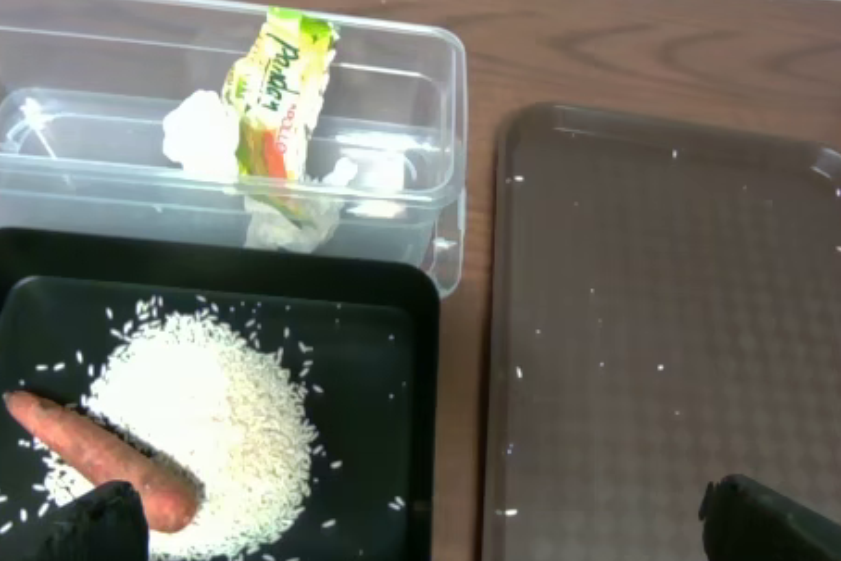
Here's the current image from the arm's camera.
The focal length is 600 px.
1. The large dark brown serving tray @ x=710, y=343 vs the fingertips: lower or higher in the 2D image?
The large dark brown serving tray @ x=710, y=343 is higher in the 2D image.
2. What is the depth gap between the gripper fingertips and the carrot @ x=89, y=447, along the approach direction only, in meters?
Projected onto the approach axis, the distance from the fingertips to the carrot @ x=89, y=447 comes to 0.171 m.
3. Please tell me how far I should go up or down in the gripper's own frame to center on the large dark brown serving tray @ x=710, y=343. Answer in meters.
For the arm to point straight at the large dark brown serving tray @ x=710, y=343, its up/down shift in the tool frame is 0.131 m down.
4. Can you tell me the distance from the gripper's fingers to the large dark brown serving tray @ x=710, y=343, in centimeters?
The large dark brown serving tray @ x=710, y=343 sits 36.1 cm from the gripper's fingertips.
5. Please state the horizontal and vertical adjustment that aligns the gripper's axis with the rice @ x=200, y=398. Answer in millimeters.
The in-plane displacement from the gripper axis to the rice @ x=200, y=398 amounts to 126 mm left and 132 mm down.
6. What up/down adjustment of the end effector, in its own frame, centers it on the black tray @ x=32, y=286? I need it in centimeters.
The up/down offset of the black tray @ x=32, y=286 from the tool axis, in the end effector's frame, is 8.4 cm down.
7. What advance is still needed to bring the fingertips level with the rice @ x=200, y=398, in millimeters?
In the gripper's forward direction, the gap from the tips to the rice @ x=200, y=398 measures 213 mm.
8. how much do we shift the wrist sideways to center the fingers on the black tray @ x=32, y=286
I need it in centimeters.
With respect to the gripper tips, the lateral displacement of the black tray @ x=32, y=286 is 24.0 cm left.
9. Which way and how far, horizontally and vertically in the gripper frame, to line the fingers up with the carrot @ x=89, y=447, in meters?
The alignment correction needed for the carrot @ x=89, y=447 in the gripper's own frame is 0.170 m left and 0.132 m down.
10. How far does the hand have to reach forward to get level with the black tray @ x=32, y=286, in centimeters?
The along-axis distance from the fingertips to the black tray @ x=32, y=286 works out to 26.3 cm.
